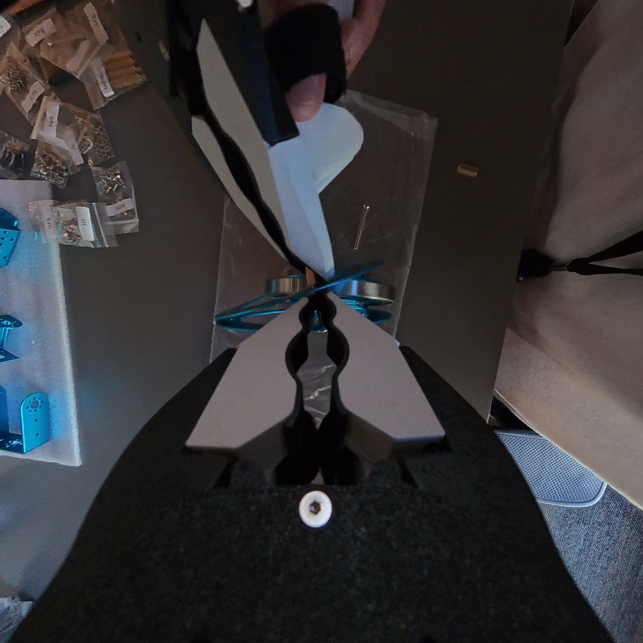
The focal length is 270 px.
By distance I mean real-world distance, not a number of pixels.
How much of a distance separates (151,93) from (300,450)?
363mm

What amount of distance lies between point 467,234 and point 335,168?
154mm

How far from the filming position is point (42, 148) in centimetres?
26.1

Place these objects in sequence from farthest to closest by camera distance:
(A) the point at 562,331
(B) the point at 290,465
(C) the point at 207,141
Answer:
(B) the point at 290,465
(A) the point at 562,331
(C) the point at 207,141

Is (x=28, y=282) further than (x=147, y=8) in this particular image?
Yes

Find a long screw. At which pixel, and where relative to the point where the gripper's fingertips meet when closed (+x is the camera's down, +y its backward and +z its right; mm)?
(361, 226), offset (-68, -82, 35)

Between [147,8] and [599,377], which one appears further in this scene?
[599,377]

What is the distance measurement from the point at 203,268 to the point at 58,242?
0.515ft

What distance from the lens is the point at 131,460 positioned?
2.41 inches

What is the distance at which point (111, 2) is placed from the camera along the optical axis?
0.761 feet

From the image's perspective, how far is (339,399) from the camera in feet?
0.25

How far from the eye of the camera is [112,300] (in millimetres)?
280

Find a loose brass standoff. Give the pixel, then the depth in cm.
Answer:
(467, 169), 21.5 cm

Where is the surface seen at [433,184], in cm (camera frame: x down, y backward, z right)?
(-11.4, -22.4, 9.3)

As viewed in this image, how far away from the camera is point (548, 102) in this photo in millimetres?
205

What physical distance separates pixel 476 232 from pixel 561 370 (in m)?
0.13

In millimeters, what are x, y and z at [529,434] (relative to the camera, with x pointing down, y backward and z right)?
(152, -362, 280)

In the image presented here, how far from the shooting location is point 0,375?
309mm

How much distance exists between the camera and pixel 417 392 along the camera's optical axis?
78 millimetres
